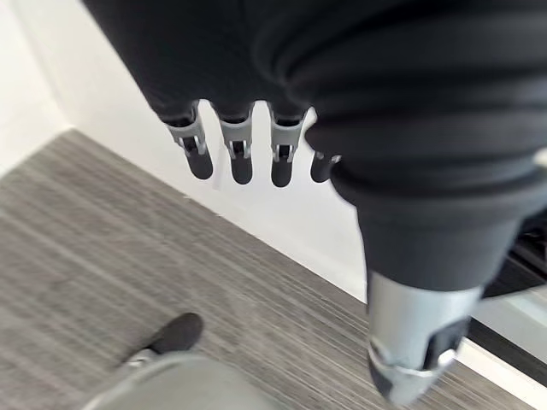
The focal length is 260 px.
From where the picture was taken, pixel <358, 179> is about 2.6in away.
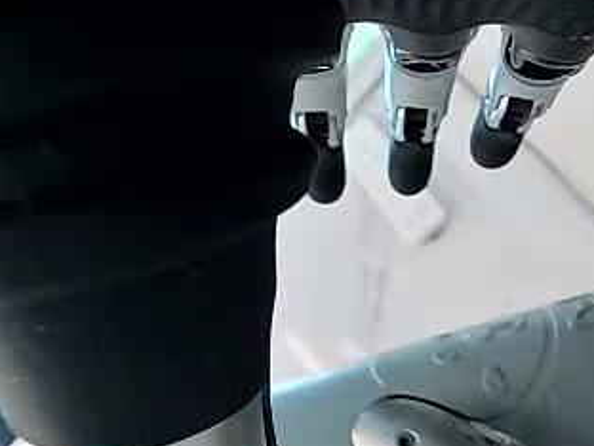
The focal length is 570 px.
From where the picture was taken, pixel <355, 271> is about 36.1in away.
